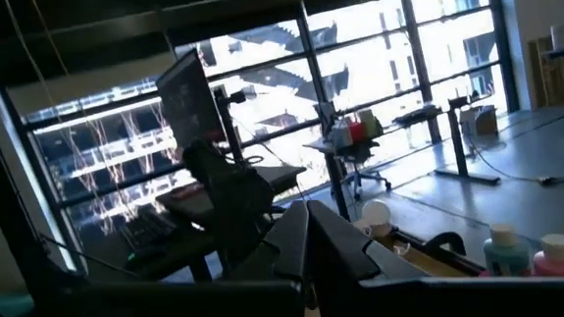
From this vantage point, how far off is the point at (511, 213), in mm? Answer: approximately 2316 millimeters
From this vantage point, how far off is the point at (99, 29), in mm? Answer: approximately 3021 millimeters
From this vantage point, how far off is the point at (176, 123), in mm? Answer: approximately 1366 millimeters
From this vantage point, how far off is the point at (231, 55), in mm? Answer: approximately 3498 millimeters
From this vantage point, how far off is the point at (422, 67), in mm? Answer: approximately 4283 millimeters
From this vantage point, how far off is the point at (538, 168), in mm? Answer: approximately 2857 millimeters
